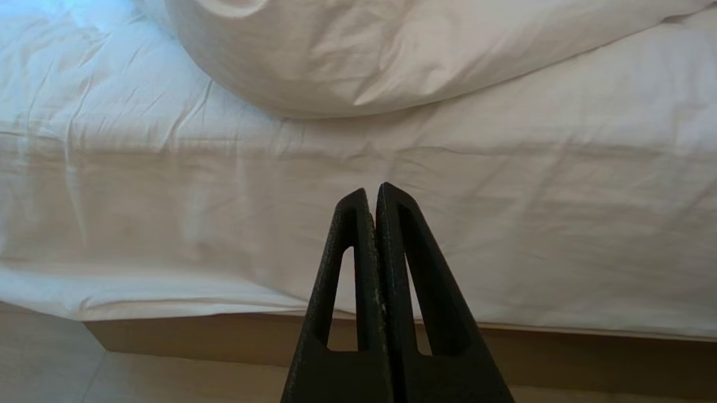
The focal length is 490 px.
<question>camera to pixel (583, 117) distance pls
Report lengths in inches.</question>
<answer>Around 16.0 inches.</answer>
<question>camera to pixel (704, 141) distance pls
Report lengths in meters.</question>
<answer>Around 0.393 meters.</answer>
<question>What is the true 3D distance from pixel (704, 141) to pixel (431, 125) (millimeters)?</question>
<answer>Around 206 millimeters.</answer>
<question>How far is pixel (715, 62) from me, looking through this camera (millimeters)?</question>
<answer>Around 422 millimeters.</answer>
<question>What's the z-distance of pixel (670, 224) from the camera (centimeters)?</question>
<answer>Around 42.6 centimeters.</answer>
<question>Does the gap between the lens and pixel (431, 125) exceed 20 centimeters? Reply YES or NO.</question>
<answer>YES.</answer>
